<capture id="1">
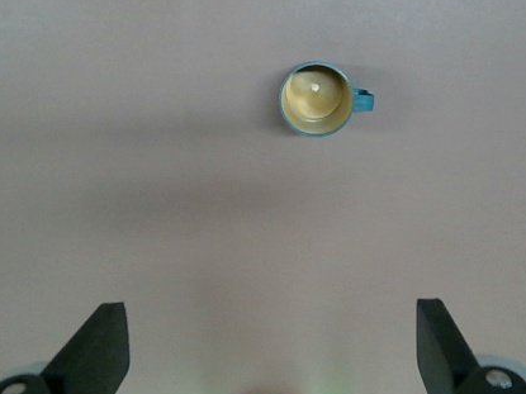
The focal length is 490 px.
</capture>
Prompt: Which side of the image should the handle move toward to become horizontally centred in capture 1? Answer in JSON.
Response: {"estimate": "left"}

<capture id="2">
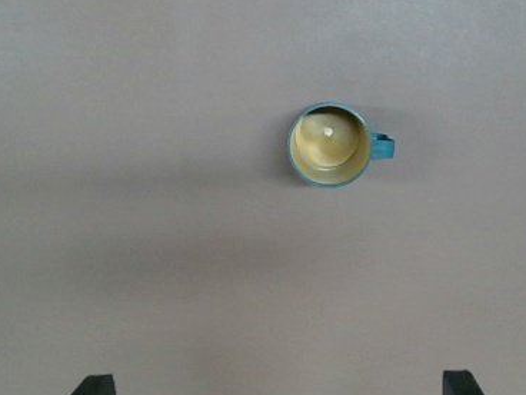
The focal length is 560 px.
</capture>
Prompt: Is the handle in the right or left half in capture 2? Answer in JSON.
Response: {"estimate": "right"}

